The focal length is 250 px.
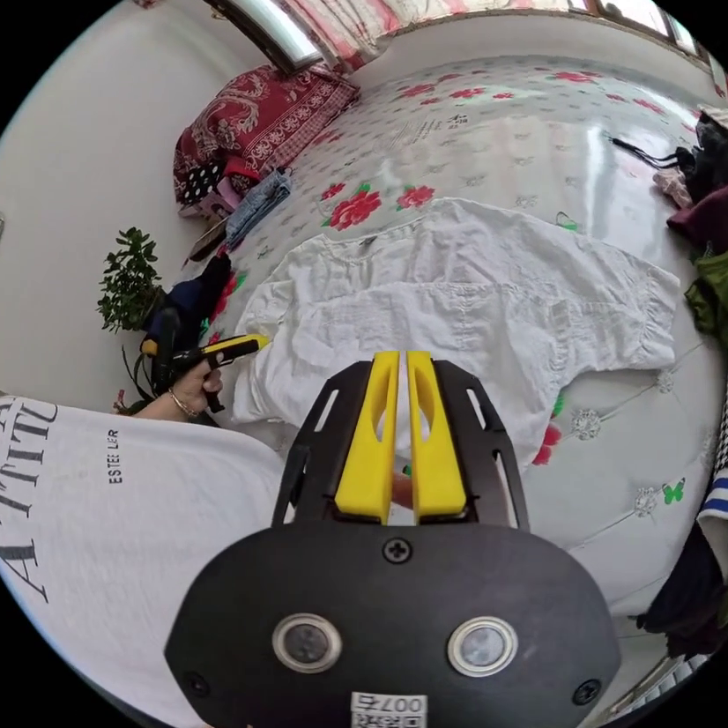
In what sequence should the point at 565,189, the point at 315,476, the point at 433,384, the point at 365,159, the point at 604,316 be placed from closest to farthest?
the point at 315,476
the point at 433,384
the point at 604,316
the point at 565,189
the point at 365,159

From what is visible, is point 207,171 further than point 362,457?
Yes

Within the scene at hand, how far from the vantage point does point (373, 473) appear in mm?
67

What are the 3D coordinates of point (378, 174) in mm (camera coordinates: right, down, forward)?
(32, -591, 640)

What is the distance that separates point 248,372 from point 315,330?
7.94 inches

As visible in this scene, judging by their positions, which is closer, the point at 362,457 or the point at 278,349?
the point at 362,457

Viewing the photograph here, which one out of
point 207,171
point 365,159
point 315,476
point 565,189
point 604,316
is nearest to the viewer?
point 315,476

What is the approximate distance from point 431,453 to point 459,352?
0.285 m

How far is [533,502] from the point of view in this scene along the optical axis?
0.225 metres

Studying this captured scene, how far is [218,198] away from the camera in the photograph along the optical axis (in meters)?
1.091

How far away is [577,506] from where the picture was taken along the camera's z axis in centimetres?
19.3

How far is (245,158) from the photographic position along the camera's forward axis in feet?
3.316

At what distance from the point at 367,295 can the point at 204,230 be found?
1.789 m

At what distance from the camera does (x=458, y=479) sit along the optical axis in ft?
0.204

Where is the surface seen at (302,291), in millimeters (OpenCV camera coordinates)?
(-147, -170, 564)

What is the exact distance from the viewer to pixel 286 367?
16.67 inches

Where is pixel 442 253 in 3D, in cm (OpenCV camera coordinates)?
(13.2, -19.2, 39.0)

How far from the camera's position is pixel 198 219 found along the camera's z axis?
1.400 meters

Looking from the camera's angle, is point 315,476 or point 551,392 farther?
point 551,392

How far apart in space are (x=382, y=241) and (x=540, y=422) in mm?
458

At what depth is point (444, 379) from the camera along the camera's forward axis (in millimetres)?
94

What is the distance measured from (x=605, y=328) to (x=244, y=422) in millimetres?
666

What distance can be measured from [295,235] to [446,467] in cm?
83.9
